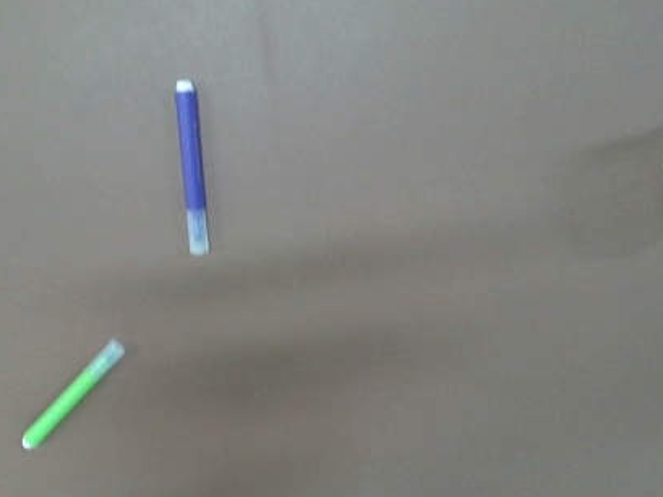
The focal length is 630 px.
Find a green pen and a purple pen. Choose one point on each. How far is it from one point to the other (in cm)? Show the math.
Green pen: pixel (73, 394), depth ≈ 55.2 cm
Purple pen: pixel (185, 89), depth ≈ 47.4 cm
Offset across the image ≈ 26.4 cm
Depth offset = 55.2 − 47.4 = 7.8 cm
Distance = √(offset across the image² + depth offset²) = √(26.4² + 7.8²) = 27.5 cm
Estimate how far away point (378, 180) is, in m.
0.494
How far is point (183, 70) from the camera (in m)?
0.476
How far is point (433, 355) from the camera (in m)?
0.534
